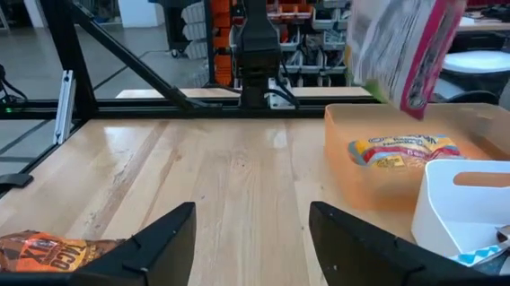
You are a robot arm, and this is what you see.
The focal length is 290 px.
1. The gripper should point straight at the brown packet. How far must it move in each in-plane direction? Answer in a sentence.
Centering the claw on the brown packet means moving it 8.3 inches left and 5.2 inches down.
2. find the forward offset of the brown packet from the fingertips along the tool axis
Answer in a sentence.
To be level with the brown packet, the gripper must still advance 5.7 inches.
3. Looking down the gripper's axis, how far ahead of the tips is the orange bin at (377, 188)? Answer in a sentence.
Projected onto the approach axis, the distance from the fingertips to the orange bin at (377, 188) comes to 8.2 inches.
